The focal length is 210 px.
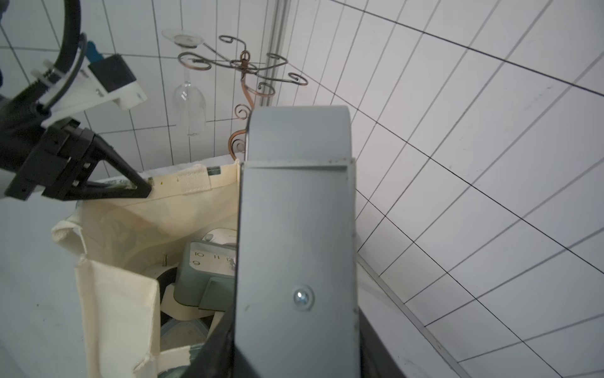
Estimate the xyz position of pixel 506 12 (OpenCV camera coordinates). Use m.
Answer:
(0.300, -0.232, 0.298)

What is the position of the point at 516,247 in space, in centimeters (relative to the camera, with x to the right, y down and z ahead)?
(36.6, 9.0, 34.8)

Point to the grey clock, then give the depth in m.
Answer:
(294, 228), 0.075 m

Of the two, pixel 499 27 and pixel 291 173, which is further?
pixel 499 27

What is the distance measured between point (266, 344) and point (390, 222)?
498mm

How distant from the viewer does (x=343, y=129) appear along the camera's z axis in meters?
0.081

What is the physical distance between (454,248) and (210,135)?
71.5cm

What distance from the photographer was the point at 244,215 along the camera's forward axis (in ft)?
0.250

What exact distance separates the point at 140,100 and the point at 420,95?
1.476ft

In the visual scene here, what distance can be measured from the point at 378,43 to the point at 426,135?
0.202 metres

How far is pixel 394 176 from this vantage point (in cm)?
47.5

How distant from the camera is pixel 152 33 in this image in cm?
46.6

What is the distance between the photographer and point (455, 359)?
0.459m

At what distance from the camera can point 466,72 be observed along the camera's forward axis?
1.131 ft

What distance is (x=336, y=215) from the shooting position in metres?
0.074

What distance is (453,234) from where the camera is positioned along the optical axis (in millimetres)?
413

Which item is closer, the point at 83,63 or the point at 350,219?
the point at 350,219

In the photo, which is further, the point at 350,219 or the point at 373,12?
the point at 373,12
